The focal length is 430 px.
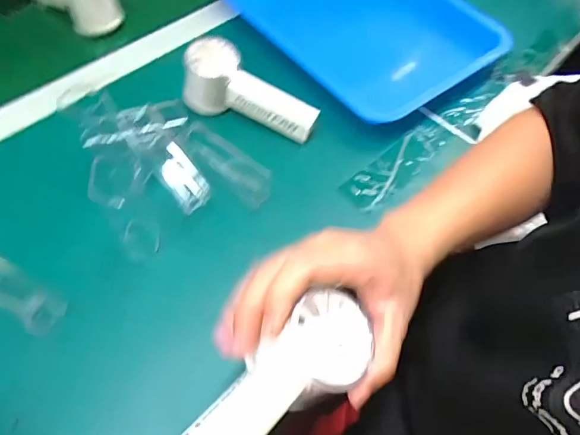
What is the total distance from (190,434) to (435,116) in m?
0.43

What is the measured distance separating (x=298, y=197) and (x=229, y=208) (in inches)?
2.72

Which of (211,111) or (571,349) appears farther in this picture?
(211,111)

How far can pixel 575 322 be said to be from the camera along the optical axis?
226mm

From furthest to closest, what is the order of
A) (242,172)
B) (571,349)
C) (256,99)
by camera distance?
(256,99)
(242,172)
(571,349)

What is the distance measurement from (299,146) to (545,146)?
0.23 metres

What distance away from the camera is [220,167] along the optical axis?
1.339ft

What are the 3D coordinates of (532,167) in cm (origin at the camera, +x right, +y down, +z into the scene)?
(18.5, -3.8, 32.9)

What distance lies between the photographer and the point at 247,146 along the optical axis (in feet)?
1.42

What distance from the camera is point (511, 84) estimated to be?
1.754ft

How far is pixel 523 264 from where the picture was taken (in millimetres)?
268

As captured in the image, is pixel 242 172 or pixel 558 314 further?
pixel 242 172

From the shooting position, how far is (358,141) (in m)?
0.47

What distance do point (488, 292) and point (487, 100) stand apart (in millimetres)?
326

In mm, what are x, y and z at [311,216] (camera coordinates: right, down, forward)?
(21, -1, 434)

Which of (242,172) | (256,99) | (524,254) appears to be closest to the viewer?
(524,254)

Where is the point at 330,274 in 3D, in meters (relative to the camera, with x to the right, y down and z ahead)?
(0.022, 0.031, 0.234)

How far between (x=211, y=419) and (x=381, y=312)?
11.2 centimetres

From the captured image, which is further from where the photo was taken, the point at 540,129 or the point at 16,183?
the point at 16,183

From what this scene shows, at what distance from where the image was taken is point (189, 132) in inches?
16.29

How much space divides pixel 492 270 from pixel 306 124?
9.25 inches

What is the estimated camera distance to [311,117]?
0.45 meters

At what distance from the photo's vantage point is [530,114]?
356 mm
